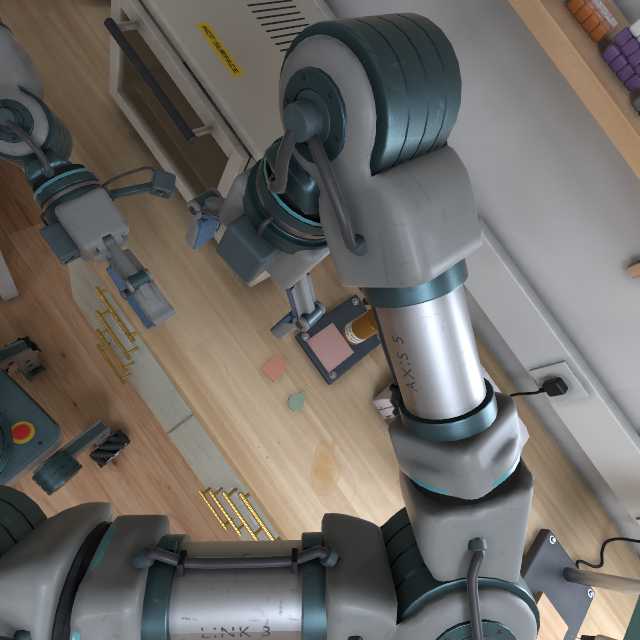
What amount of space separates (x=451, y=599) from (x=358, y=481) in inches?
20.17

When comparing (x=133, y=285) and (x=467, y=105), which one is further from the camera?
(x=467, y=105)

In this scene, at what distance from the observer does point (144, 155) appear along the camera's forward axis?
2.574 ft

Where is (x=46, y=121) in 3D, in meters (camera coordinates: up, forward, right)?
(0.189, 0.413, -0.261)

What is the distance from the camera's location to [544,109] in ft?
2.270

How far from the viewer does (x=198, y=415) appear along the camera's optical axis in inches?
27.07

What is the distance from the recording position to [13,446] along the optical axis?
938mm

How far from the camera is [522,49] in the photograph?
0.673 m

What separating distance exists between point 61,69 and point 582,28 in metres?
0.815

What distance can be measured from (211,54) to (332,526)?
596mm

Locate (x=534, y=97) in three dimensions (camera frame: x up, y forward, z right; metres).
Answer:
(0.356, 0.694, 0.343)

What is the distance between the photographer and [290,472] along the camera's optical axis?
0.712m

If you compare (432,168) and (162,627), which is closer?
(432,168)

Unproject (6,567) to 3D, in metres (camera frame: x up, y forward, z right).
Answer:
(-0.145, 0.254, -0.184)

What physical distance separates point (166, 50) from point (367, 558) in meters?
0.638

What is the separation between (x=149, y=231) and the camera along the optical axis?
29.20 inches

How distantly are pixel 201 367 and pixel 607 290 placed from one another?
2.332ft

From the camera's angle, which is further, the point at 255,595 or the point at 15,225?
the point at 15,225

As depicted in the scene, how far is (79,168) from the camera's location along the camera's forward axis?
43.9 cm

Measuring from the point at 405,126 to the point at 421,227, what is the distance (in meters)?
0.042

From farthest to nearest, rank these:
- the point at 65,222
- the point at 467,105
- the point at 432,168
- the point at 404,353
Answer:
the point at 467,105 > the point at 65,222 > the point at 404,353 > the point at 432,168

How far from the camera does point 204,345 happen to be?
71.9cm

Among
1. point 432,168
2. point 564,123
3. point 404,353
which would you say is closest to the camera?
point 432,168
